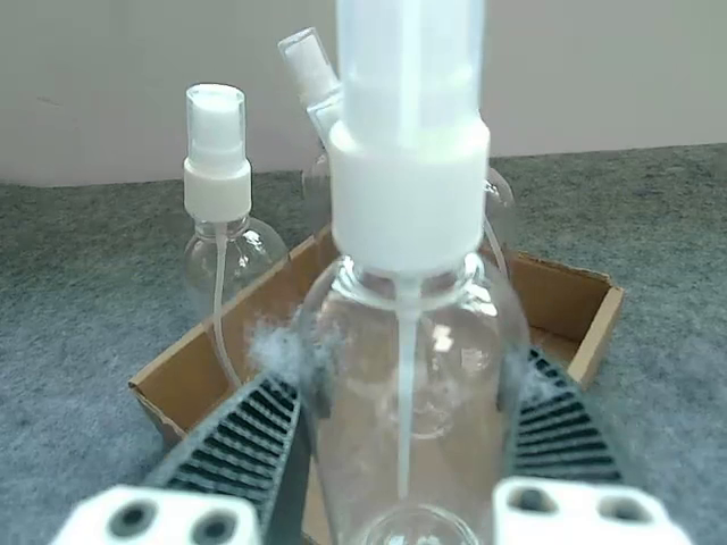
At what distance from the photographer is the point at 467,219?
7.1 centimetres

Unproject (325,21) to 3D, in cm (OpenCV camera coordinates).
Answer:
(-2.6, -17.6, 36.0)

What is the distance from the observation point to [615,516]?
6.7 cm

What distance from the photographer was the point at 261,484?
0.266ft

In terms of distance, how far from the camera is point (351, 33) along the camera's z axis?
6.2cm

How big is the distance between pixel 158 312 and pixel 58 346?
57mm

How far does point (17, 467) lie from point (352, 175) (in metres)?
0.252

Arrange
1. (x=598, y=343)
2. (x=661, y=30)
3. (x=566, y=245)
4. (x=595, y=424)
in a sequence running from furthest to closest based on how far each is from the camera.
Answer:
(x=661, y=30) → (x=566, y=245) → (x=598, y=343) → (x=595, y=424)

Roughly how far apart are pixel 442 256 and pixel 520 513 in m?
0.036

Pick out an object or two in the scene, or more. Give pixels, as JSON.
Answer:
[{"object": "clear bottle", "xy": [411, 329]}]

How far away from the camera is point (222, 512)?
7.2 cm

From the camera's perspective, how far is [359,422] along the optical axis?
83mm

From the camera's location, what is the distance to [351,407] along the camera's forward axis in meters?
0.082

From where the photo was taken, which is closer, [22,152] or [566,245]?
[566,245]

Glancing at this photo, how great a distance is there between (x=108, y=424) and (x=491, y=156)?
12.55 inches

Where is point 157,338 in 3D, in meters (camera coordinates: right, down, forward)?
(-0.116, 0.038, 0.292)

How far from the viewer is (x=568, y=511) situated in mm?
67

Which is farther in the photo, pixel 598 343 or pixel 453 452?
pixel 598 343
